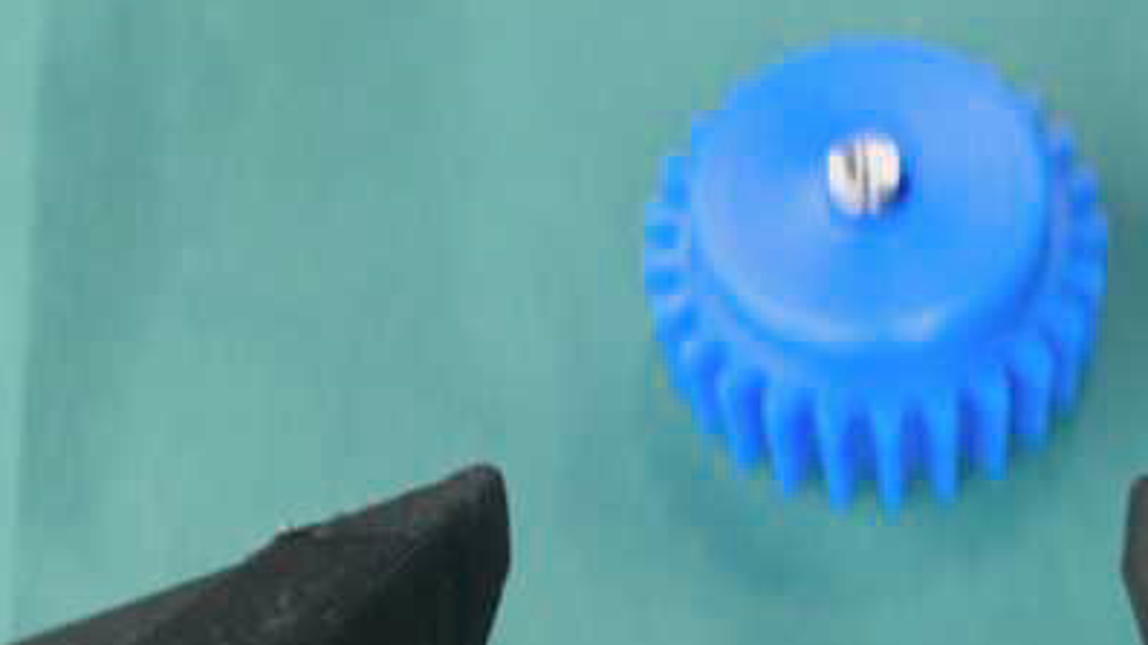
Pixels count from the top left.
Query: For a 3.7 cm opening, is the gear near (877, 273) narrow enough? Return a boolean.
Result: false
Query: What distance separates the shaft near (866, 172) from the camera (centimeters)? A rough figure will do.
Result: 30 cm
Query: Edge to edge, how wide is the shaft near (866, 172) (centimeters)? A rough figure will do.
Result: 1 cm
